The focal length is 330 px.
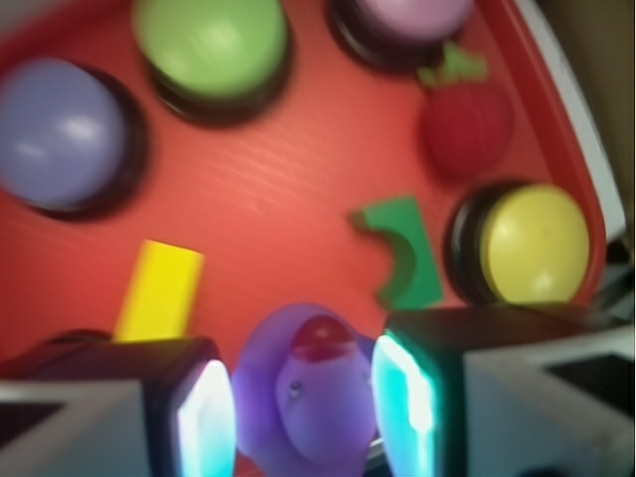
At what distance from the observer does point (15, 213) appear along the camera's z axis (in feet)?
0.592

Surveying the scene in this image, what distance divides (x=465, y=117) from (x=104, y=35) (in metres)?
0.210

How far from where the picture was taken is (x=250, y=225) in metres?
0.194

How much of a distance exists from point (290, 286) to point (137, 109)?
0.136m

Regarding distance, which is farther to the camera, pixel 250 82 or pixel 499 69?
pixel 499 69

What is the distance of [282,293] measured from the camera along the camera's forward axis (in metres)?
0.197

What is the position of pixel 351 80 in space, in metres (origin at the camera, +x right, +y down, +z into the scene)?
(0.030, -0.099, 0.197)

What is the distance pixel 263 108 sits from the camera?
0.193 meters

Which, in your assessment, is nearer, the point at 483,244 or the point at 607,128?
the point at 483,244

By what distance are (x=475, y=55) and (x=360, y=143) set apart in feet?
0.323

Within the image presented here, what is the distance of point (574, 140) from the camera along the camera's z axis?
0.650ft

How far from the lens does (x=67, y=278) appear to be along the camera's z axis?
185 mm

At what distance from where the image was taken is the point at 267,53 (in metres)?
0.162

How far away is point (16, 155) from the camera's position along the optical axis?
0.149 meters

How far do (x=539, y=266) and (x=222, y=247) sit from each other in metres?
0.180

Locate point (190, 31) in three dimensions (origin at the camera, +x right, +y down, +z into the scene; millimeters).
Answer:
(-55, -104, 154)

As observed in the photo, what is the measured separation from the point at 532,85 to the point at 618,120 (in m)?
0.088

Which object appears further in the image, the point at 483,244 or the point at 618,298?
the point at 618,298

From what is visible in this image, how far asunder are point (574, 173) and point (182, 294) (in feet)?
0.840

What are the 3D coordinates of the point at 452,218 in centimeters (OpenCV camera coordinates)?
(9.3, -1.6, 20.1)

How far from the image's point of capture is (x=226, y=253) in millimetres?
193
